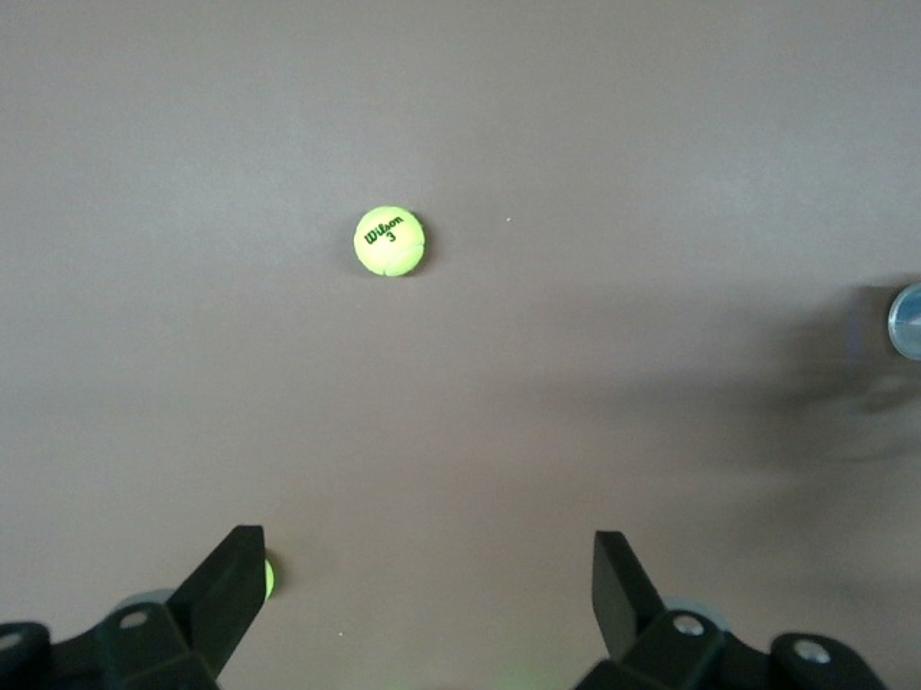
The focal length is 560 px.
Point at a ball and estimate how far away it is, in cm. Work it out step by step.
Position in the image: (389, 233)
Opposite edges: (354, 241), (423, 241)
Apparent size = 423 - 354 = 69 px
Real size: about 6.6 cm
Depth = focal length * real size / apparent size = 560 * 6.6 / 69 = 53.6 cm
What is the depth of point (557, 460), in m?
0.630
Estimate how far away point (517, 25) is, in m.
0.545
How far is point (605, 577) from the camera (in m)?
0.140
